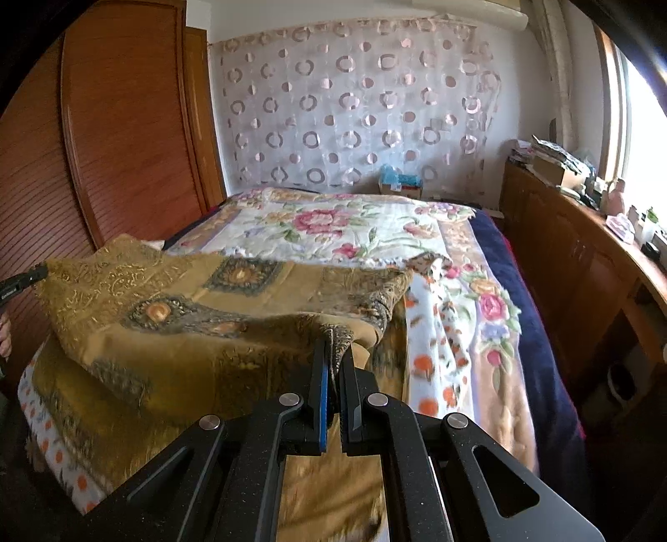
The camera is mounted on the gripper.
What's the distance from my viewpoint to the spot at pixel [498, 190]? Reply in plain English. Seen from the camera, the spot at pixel [498, 190] lies at a depth of 170 centimeters.
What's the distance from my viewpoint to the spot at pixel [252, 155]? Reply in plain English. Seen from the camera, the spot at pixel [252, 155] lies at a depth of 194 centimeters.
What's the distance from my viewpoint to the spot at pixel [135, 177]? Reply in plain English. Seen from the camera, the spot at pixel [135, 177] lies at a depth of 75 centimeters.
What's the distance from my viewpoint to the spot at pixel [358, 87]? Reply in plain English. Seen from the camera, the spot at pixel [358, 87] lies at a depth of 148 centimeters.
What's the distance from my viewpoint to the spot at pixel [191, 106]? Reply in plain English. Seen from the camera, the spot at pixel [191, 106] lies at a depth of 93 centimeters.
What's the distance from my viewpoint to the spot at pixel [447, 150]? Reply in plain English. Seen from the camera, the spot at pixel [447, 150] lies at a depth of 163 centimeters.
